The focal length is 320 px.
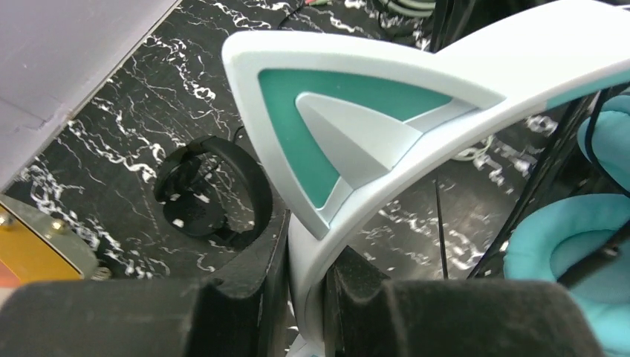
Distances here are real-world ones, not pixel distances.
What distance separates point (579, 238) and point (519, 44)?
0.463 ft

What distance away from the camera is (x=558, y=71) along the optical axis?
0.211 feet

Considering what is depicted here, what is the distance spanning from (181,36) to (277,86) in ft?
2.100

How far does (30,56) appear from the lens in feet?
1.663

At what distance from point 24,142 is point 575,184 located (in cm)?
90.4

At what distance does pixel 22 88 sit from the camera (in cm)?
52.3

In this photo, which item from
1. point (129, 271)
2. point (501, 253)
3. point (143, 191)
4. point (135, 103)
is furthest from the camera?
point (135, 103)

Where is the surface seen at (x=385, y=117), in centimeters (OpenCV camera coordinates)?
(1.8, -1.5, 7.3)

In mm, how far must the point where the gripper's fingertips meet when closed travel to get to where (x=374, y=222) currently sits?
350

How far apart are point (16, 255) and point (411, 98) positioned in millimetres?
473

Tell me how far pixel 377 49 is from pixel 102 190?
60.0 cm

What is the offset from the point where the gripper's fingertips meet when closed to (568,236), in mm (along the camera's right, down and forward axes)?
(139, 11, 18)

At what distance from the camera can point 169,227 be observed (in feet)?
1.678

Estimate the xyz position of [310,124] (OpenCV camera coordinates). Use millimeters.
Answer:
(0, -13, 74)

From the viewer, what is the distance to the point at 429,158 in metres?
0.072

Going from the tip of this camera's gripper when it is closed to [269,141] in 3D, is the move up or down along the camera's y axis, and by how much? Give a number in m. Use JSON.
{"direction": "up", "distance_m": 0.027}

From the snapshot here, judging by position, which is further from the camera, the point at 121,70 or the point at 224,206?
the point at 121,70

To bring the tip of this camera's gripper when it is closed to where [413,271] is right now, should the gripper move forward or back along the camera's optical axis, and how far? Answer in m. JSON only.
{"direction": "forward", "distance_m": 0.309}

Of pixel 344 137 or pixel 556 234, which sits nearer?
pixel 344 137

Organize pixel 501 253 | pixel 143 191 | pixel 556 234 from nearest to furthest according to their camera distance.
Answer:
1. pixel 556 234
2. pixel 501 253
3. pixel 143 191

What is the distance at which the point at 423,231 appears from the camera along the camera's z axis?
471 mm

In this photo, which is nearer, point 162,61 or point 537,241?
point 537,241

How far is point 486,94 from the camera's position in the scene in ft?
0.219

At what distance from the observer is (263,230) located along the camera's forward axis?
0.427 metres

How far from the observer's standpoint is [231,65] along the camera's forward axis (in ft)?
0.217

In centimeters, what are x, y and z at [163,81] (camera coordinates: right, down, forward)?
(-26.6, -18.3, 58.4)

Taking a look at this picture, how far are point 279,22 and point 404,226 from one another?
0.426 meters
